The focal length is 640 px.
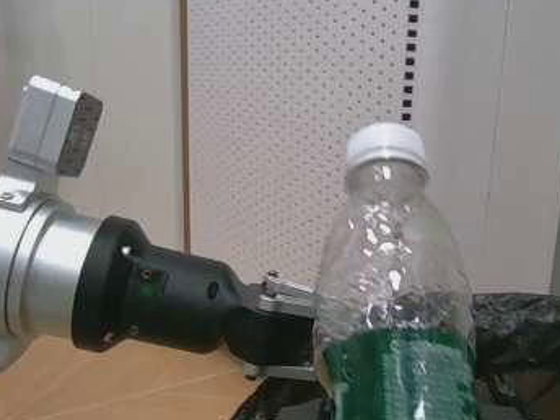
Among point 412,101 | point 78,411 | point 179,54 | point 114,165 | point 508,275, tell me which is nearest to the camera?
point 412,101

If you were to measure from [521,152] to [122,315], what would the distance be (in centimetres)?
58.6

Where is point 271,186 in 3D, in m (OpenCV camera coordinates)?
(-0.011, -0.032, 0.930)

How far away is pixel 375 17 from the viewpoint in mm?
733

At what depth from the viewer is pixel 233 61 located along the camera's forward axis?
98.3 cm

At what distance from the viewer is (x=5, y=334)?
1.047 ft

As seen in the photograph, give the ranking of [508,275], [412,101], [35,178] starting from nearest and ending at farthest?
1. [35,178]
2. [412,101]
3. [508,275]

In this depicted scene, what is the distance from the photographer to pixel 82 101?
325 mm

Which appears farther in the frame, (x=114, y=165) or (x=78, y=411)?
(x=114, y=165)

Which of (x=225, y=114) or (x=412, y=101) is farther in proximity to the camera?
(x=225, y=114)

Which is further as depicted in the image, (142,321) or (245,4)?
(245,4)

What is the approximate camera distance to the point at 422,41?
0.689 metres

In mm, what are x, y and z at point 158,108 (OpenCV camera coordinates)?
(-210, -177, 1190)

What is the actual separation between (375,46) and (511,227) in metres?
0.278

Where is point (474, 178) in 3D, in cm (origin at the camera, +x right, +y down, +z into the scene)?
(22.7, -3.7, 73.0)

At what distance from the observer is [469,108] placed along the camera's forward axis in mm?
709

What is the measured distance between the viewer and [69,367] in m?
1.034

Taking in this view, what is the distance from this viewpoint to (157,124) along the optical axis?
1.204 meters

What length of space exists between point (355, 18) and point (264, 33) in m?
0.188

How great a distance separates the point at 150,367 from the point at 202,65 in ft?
1.600

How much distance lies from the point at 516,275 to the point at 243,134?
446 mm

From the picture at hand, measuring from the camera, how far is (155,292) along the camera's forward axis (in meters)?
0.328

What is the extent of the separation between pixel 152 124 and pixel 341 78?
0.525 metres
